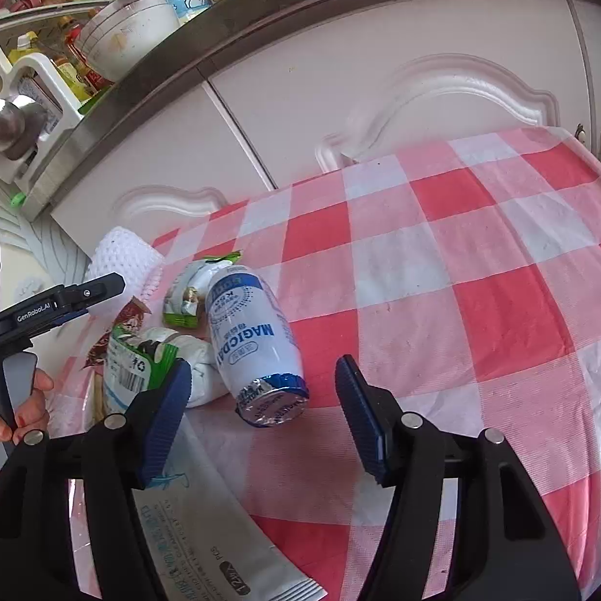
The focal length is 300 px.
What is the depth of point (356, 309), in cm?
16.1
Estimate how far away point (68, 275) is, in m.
0.538
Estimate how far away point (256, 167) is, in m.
0.311
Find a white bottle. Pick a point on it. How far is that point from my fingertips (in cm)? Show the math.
Where the fingertips would meet: pixel (264, 369), depth ~ 12.9 cm
White bottle: pixel (257, 354), depth ~ 12.7 cm
Ahead = object depth - fingertip depth = 12.7 - 12.9 = -0.2 cm
Right of the fingertips ~ -0.3 cm
Down from the fingertips ~ -0.7 cm
Total distance = sqrt(ahead**2 + right**2 + down**2) = sqrt((-0.2)**2 + (-0.3)**2 + (-0.7)**2) = 0.8 cm
